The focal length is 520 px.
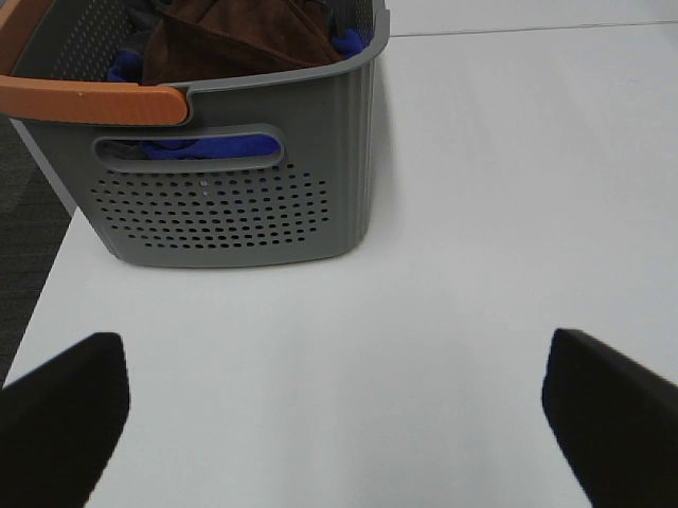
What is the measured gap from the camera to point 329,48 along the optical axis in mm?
523

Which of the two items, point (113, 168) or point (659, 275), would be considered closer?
point (113, 168)

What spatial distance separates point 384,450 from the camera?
347 millimetres

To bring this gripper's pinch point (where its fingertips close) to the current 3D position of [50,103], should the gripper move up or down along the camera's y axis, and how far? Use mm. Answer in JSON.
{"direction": "up", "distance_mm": 106}

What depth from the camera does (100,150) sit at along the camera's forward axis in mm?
343

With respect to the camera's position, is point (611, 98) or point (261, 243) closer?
point (261, 243)

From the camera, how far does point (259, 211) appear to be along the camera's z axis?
388 mm

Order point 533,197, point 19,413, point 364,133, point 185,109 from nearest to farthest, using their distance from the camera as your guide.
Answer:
1. point 19,413
2. point 185,109
3. point 364,133
4. point 533,197

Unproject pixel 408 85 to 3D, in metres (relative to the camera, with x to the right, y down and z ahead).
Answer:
(0.085, -0.174, 0.624)

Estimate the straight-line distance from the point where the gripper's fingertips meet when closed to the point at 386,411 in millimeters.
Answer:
263

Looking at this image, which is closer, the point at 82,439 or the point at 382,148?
the point at 82,439

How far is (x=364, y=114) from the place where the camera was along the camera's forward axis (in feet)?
1.141

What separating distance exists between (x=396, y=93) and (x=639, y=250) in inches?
12.06

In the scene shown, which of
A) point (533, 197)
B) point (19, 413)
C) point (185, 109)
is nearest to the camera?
point (19, 413)

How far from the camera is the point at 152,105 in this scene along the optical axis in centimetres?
30.0

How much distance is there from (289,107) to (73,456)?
0.247 m

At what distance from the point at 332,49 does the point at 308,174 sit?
21.1 centimetres

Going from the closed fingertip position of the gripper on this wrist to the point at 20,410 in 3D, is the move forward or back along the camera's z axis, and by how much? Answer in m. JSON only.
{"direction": "back", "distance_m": 0.037}

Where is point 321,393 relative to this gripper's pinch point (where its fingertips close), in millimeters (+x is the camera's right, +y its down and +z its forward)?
(-11, 85, 255)

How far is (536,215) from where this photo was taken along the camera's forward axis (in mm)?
478

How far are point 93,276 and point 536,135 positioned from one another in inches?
17.82

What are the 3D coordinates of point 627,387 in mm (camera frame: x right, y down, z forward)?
(51, 27, 92)

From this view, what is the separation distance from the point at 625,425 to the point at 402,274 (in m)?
0.348

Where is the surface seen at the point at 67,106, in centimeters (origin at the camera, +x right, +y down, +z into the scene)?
(-15.6, -7.2, 30.5)

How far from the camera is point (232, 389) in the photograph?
380mm

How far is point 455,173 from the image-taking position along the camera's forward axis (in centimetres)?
52.1

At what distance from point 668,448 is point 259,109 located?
27.3 cm
